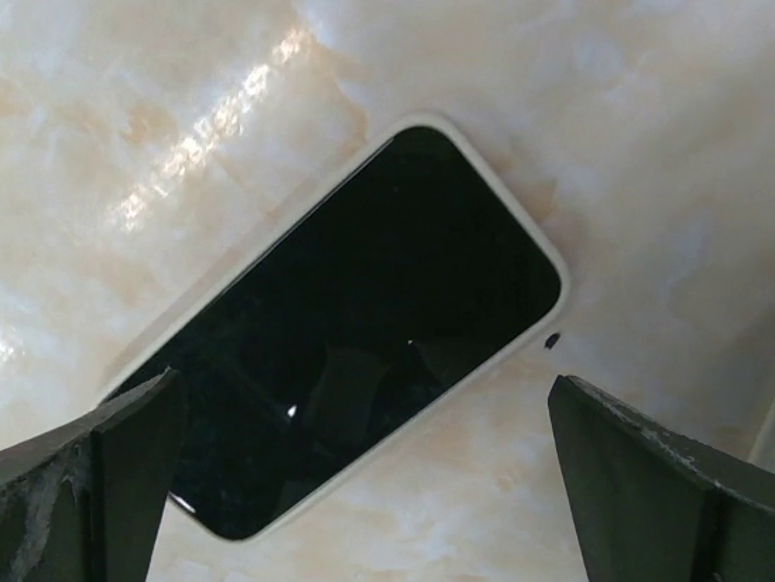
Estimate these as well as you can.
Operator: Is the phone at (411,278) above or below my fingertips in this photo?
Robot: In the photo, the phone at (411,278) is above the fingertips.
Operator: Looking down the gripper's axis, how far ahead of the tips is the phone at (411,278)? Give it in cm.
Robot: Looks like 4.4cm.
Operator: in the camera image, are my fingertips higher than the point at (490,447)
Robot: Yes.
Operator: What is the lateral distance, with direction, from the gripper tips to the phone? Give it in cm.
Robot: 1.2cm right.
